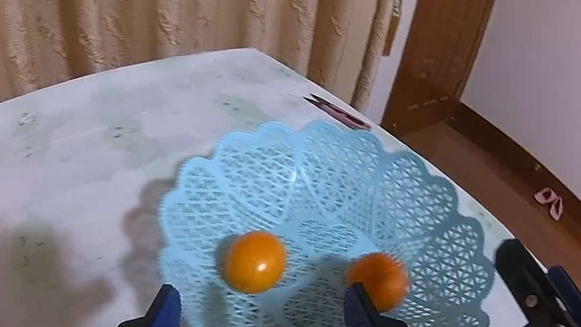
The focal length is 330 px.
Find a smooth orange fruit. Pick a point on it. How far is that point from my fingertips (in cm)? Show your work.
Where the fingertips would meet: pixel (261, 291), depth ≈ 13.1 cm
Smooth orange fruit: pixel (255, 261), depth ≈ 19.2 cm
Ahead = object depth - fingertip depth = 19.2 - 13.1 = 6.1 cm
Right of the fingertips ≈ -0.4 cm
Down from the fingertips ≈ -0.2 cm
Total distance = √(ahead² + right² + down²) = √(6.1² + (-0.4)² + (-0.2)²) = 6.1 cm
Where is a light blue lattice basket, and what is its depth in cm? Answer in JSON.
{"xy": [320, 185], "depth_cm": 27.3}
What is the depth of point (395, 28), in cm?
106.6
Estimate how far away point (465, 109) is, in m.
2.01
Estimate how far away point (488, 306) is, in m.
0.21
